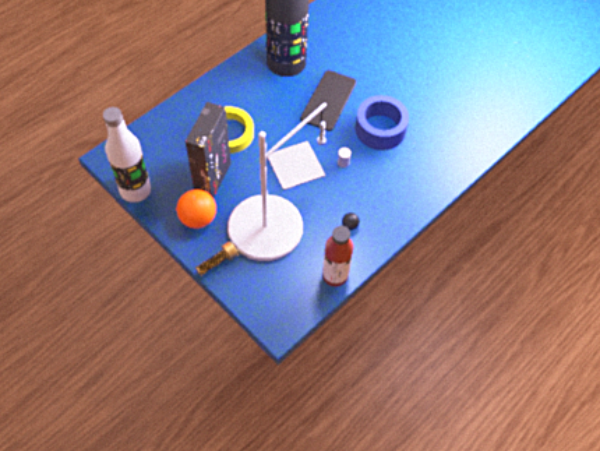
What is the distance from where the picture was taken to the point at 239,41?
8.684 feet

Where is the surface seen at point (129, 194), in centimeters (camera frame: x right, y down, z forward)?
(-32.5, -5.8, 140.4)

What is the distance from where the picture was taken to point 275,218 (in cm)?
139.9

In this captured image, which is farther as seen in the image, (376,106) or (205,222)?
(376,106)

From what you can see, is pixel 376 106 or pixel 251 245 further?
pixel 376 106

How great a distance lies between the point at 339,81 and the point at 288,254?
43.3cm

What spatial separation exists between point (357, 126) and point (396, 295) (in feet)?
2.603

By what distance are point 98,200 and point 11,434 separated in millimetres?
730

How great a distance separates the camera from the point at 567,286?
7.155ft

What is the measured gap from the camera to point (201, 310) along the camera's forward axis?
83.36 inches

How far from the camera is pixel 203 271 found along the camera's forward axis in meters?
1.335

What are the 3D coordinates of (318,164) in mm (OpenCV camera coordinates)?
(38, -124, 1475)

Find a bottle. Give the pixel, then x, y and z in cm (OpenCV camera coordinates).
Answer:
(338,257), at (6.5, 5.5, 125.0)

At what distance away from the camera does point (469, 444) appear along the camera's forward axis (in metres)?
1.941

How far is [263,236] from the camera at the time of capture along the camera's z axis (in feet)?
4.522

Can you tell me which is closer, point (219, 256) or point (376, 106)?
point (219, 256)

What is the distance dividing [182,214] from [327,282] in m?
0.295

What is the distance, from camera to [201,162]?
132.2cm
